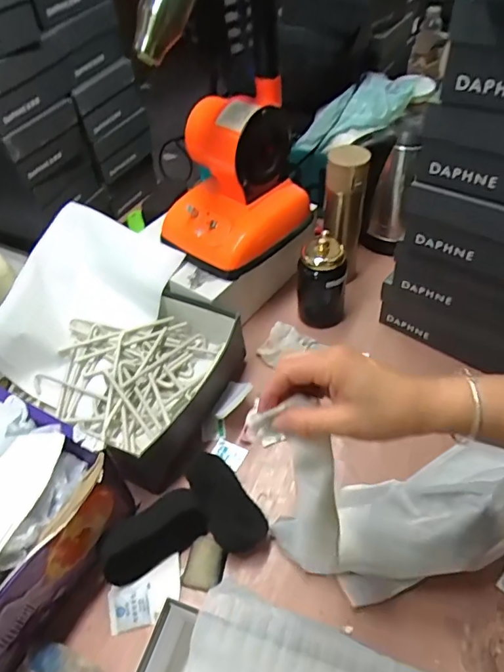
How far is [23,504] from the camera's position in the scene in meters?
0.478

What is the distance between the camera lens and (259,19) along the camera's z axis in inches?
25.69

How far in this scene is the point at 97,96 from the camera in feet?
3.029

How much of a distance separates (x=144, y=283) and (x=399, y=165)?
1.554 ft

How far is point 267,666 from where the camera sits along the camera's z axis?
0.454 m

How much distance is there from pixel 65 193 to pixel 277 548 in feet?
2.371

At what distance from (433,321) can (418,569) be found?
36.3 cm

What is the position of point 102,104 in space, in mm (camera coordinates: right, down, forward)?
(-290, -448, 936)

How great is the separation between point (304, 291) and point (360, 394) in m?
0.486

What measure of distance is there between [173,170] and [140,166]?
86 mm

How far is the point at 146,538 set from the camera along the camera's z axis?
1.789 feet

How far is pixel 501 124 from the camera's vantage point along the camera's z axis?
470mm

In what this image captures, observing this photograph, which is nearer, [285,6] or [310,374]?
[310,374]

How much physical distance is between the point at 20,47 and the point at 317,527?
0.827 meters

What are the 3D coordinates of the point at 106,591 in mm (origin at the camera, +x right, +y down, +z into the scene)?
(-170, 298, 565)

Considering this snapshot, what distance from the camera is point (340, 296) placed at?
0.812 m

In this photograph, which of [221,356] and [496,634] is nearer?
[496,634]

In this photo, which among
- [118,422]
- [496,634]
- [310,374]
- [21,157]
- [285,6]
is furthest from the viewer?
[285,6]

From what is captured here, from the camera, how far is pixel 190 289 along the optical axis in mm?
732

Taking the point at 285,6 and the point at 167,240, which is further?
the point at 285,6

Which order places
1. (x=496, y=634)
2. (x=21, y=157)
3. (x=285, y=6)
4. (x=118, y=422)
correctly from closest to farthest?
1. (x=496, y=634)
2. (x=118, y=422)
3. (x=21, y=157)
4. (x=285, y=6)

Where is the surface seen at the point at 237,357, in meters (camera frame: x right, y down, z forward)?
(-0.023, 0.034, 0.740)

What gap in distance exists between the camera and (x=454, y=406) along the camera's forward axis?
353mm
